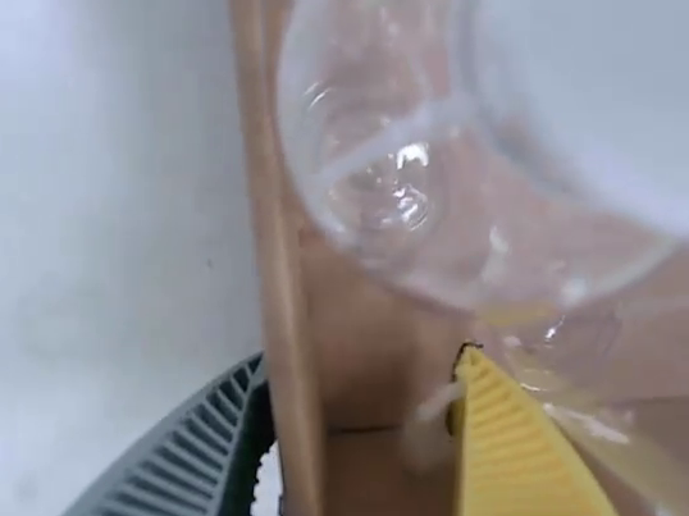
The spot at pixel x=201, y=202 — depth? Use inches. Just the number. 5.5
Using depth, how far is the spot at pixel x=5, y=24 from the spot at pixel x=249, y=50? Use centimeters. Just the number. 7.4
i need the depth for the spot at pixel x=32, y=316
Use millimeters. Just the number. 139
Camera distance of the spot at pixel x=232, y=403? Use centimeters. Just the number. 11.1
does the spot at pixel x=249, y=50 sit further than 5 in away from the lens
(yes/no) no
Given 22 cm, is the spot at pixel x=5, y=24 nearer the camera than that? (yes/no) yes
